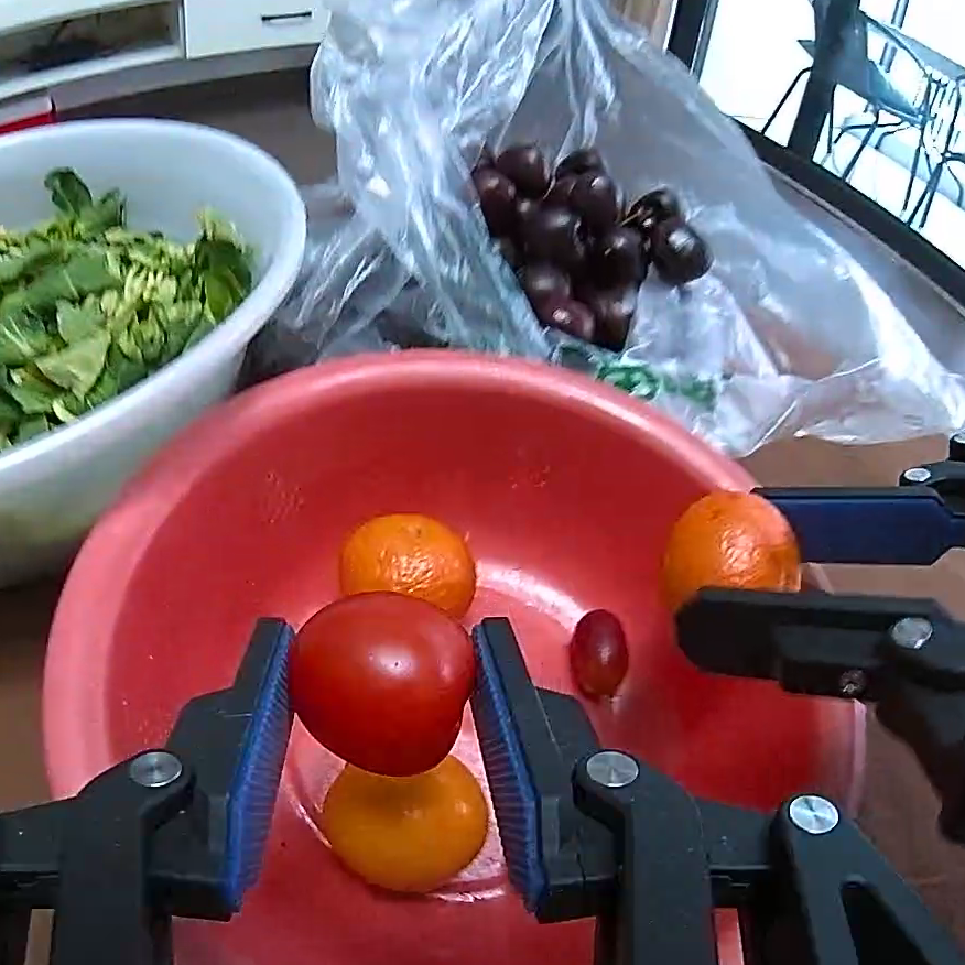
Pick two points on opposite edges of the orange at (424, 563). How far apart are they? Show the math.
Actual size ≈ 3.8 cm
Endpoints: (343, 547), (475, 573)
Size in the image = √((475 - 343)² + (573 - 547)²) = 135 px
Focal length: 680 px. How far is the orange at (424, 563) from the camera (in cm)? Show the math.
Depth = focal length · actual size / size in the image = 680 · 3.8 / 135 = 19.1 cm
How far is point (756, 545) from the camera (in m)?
0.131
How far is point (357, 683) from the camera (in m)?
0.101
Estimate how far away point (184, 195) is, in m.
0.268
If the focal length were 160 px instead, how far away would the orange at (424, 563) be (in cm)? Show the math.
Depth = focal length · actual size / size in the image = 160 · 3.8 / 135 = 4.5 cm
